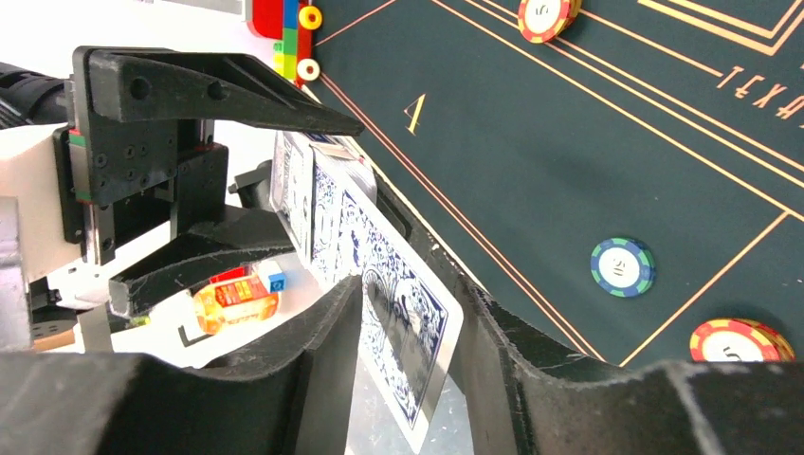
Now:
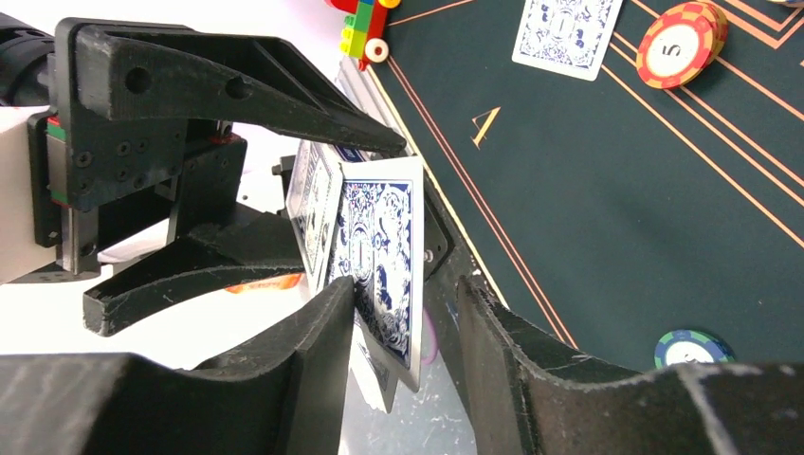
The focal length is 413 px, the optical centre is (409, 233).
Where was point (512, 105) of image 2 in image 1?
[434, 89]
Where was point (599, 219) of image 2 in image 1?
[524, 167]
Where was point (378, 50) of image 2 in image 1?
[310, 69]
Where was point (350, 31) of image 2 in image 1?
[280, 56]
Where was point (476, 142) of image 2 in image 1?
[411, 130]
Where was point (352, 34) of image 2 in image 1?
[283, 58]
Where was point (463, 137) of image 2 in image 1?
[399, 129]
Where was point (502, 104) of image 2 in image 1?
[426, 90]
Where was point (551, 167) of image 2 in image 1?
[476, 133]
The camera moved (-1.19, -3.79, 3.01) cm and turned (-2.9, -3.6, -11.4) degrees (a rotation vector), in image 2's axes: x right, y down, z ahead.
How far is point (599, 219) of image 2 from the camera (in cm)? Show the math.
In image 1: (524, 167)
Lens distortion: small
Corrected for the turn = (524, 167) rotated by (2.9, 3.6, 11.4) degrees = (567, 171)
Parallax in y = 171 - 219 = -48 px
Pixels from centre = 171 - 233 = -62 px
Depth = (focal length × move down - pixels from centre × move ahead) / parallax = (413 × (-3.79) - (-62) × 3.01) / (-48) = (-1565.27 - (-186.62)) / (-48) = -1378.65 / (-48) = 28.7 cm
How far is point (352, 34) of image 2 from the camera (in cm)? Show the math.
In image 1: (283, 58)
Lens distortion: small
Corrected for the turn = (283, 58) rotated by (2.9, 3.6, 11.4) degrees = (347, 16)
Parallax in y = 16 - 34 = -18 px
Pixels from centre = 16 - 233 = -217 px
Depth = (focal length × move down - pixels from centre × move ahead) / parallax = (413 × (-3.79) - (-217) × 3.01) / (-18) = (-1565.27 - (-653.17)) / (-18) = -912.1 / (-18) = 50.7 cm
